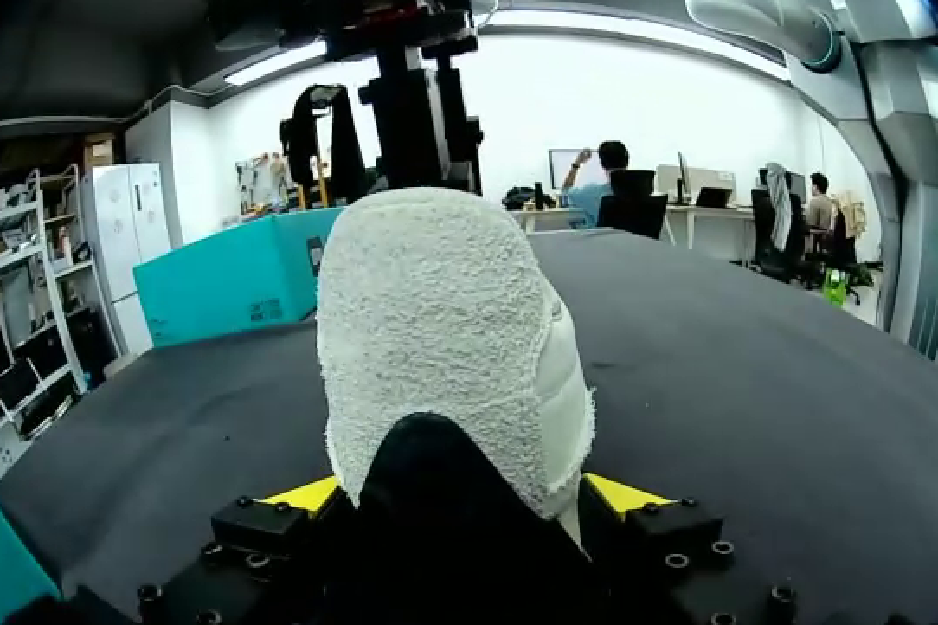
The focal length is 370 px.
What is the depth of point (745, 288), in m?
0.359
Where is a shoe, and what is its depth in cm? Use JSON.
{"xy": [447, 333], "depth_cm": 8.3}
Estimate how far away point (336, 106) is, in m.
1.966
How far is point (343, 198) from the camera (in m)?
2.260
